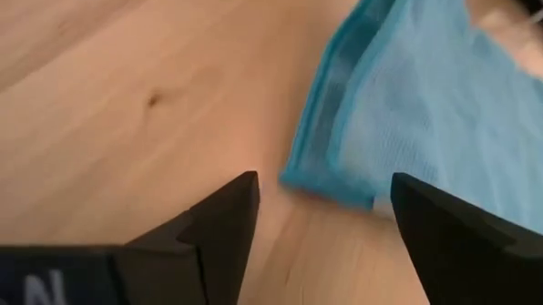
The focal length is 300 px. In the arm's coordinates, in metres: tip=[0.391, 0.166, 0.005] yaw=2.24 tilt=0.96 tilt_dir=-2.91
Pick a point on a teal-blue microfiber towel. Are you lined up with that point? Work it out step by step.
Teal-blue microfiber towel: at (444, 119)
Going straight down, the gripper lands at: (298, 201)
Offset right in the picture ≈ 0.107 m
Offset up in the picture ≈ 0.068 m
Picture right, in the arm's axes = (cos(yaw), sin(yaw)) = (cos(2.24), sin(2.24)) = (-0.620, 0.784)
Picture up, in the arm's axes = (-sin(yaw), cos(yaw)) = (-0.784, -0.620)
Move = offset right × picture right + offset up × picture up = 0.107 × (-0.620, 0.784) + 0.068 × (-0.784, -0.620) = (-0.120, 0.042) m
New position = tip + move = (0.391, 0.166) + (-0.120, 0.042) = (0.271, 0.208) m
Distance to move = √((-0.120)² + 0.042²) = 0.127 m
Lined up (within 0.02 m)? 0.127 ≥ 0.02, so no
